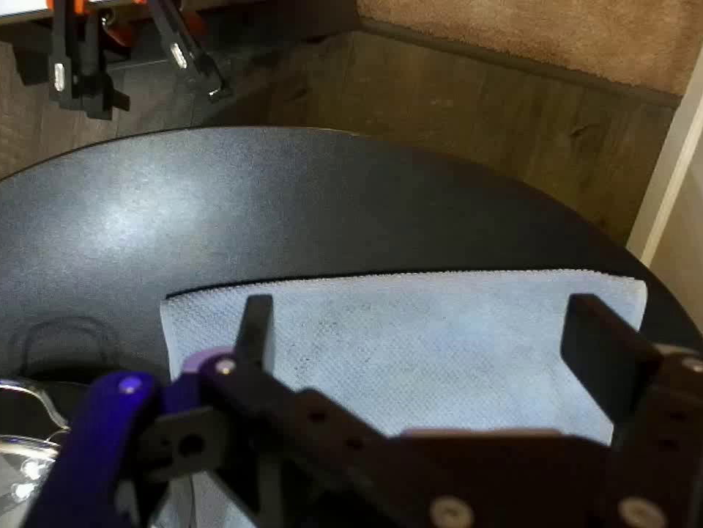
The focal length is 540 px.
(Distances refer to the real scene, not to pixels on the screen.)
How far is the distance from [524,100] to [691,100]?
14.16 inches

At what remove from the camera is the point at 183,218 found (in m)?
0.455

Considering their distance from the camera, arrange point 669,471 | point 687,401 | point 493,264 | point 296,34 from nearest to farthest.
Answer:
point 669,471 < point 687,401 < point 493,264 < point 296,34

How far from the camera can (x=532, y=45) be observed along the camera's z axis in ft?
4.041

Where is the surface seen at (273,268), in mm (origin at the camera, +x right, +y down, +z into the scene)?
(-70, 4, 476)

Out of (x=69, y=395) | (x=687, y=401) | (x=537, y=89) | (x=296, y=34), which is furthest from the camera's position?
(x=537, y=89)

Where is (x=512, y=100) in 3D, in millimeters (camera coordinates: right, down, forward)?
(366, -374, 1257)

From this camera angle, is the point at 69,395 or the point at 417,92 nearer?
the point at 69,395

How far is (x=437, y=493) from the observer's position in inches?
2.86

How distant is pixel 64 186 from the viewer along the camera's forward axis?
17.23 inches

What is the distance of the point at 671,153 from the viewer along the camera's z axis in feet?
4.212

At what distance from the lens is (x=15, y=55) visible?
111.9 centimetres

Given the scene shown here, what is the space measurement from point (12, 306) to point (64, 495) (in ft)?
1.504

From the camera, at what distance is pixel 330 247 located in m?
0.478

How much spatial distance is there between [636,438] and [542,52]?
131.1 centimetres

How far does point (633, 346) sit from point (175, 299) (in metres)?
0.394

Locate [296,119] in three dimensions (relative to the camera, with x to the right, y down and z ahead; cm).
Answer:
(-12.7, -32.8, 122.1)

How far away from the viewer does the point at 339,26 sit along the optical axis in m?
1.170

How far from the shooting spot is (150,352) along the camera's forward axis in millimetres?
482

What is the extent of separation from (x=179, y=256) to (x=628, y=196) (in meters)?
1.215

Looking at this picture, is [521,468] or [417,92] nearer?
[521,468]

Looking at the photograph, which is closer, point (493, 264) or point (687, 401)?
point (687, 401)

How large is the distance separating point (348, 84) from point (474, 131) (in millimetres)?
313
